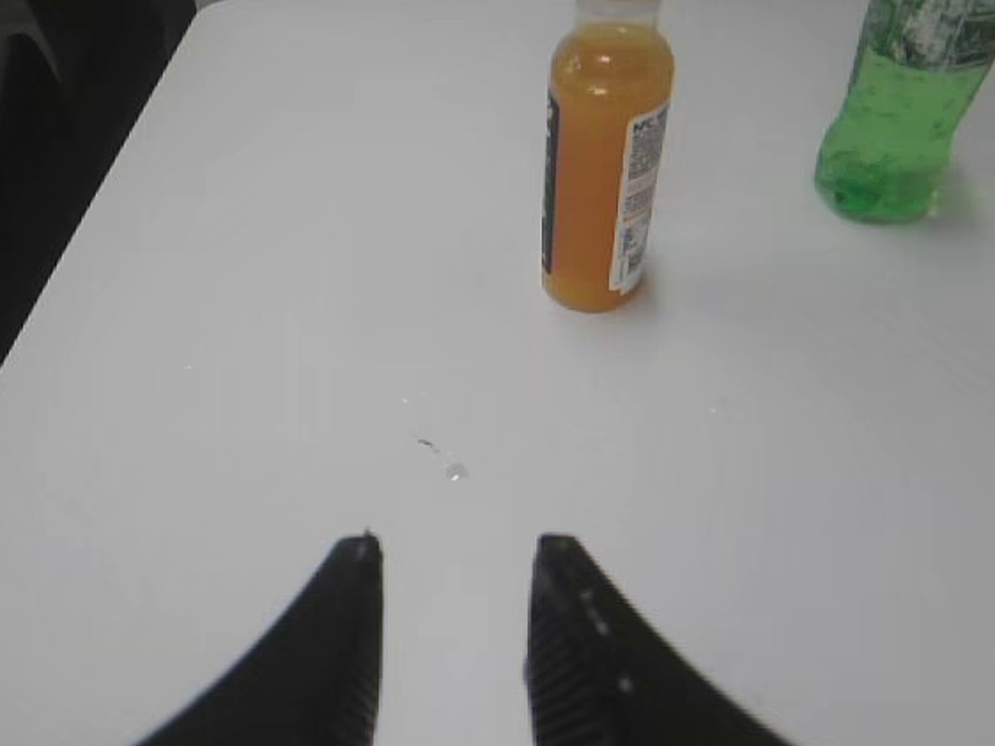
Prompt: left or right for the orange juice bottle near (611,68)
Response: Right

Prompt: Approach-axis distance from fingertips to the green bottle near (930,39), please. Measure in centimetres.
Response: Approximately 31.6 centimetres

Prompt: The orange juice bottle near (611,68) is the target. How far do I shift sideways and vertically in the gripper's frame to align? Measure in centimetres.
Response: Right by 6.5 centimetres, up by 6.3 centimetres

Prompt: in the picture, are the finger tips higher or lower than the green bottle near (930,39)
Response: Lower

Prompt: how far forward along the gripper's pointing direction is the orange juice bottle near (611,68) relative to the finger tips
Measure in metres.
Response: Approximately 0.262 metres

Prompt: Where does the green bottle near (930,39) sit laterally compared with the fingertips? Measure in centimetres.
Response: Right by 21.5 centimetres

